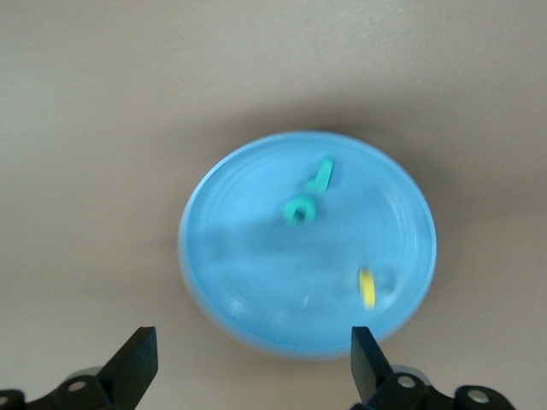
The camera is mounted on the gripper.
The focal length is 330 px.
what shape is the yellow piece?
It's a short, narrow bar.
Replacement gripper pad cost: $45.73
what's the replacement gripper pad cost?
$45.73
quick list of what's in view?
blue plate, two teal pieces, yellow piece, black gripper jaws
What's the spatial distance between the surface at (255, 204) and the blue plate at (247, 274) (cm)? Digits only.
6.7
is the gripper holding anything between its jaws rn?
No, there's nothing held between the jaws.
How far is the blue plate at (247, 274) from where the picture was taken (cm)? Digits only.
29.1
